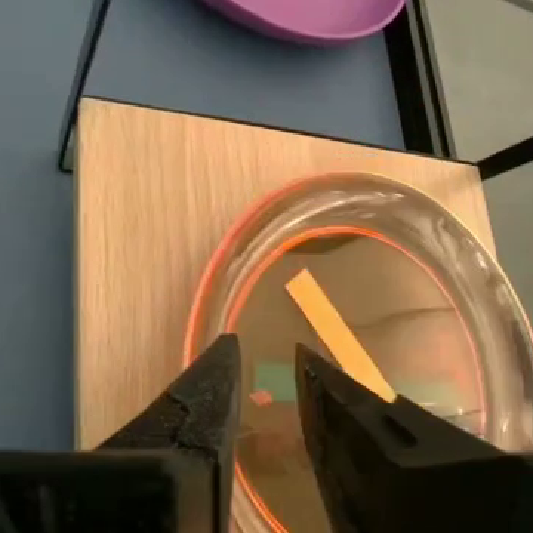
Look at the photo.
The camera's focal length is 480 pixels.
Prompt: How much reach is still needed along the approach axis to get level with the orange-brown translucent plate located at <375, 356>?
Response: Roughly 0.058 meters.

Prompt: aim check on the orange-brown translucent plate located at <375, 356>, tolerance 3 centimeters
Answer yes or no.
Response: no

